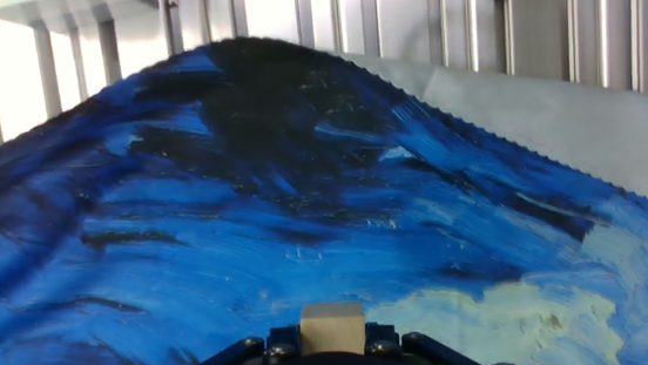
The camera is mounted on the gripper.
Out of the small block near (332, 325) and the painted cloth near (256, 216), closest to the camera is the small block.
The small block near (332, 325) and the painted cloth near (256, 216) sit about 206 millimetres from each other.
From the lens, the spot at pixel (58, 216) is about 342 millimetres away.
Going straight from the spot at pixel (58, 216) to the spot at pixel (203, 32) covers 148 millimetres.
